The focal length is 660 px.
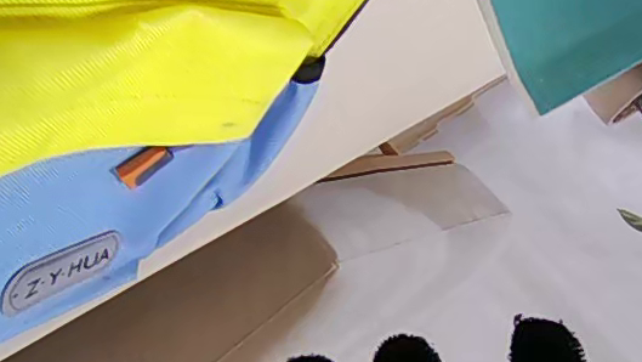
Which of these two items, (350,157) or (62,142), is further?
(350,157)

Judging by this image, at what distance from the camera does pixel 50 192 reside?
254 millimetres

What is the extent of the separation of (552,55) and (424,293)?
39.7cm

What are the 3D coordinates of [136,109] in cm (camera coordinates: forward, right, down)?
(22.7, -5.5, -2.1)

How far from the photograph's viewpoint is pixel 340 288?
25.63 inches

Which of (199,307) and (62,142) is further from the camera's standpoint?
(199,307)

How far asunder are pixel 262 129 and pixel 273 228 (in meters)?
0.345

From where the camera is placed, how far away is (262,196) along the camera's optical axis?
529 mm

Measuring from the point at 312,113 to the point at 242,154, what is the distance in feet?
0.445

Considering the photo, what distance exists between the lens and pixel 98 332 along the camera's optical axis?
57.7cm

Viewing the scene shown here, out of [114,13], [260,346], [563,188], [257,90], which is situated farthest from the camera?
[563,188]

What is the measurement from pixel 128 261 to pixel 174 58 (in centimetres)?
14.7

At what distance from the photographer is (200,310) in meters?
0.603

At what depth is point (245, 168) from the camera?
0.353 metres

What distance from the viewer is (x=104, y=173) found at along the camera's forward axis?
10.57 inches

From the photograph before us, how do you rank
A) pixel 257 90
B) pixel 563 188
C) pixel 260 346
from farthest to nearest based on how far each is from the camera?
pixel 563 188 → pixel 260 346 → pixel 257 90

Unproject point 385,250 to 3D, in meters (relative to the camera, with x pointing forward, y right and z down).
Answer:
(0.688, 0.067, 0.072)

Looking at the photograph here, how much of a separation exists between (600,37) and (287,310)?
0.378 meters

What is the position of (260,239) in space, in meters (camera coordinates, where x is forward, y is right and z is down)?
(0.656, -0.054, 0.057)

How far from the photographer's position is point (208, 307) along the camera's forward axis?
0.606 m

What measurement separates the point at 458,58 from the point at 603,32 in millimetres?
222

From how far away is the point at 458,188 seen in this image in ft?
2.581

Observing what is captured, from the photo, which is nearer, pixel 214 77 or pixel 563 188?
pixel 214 77
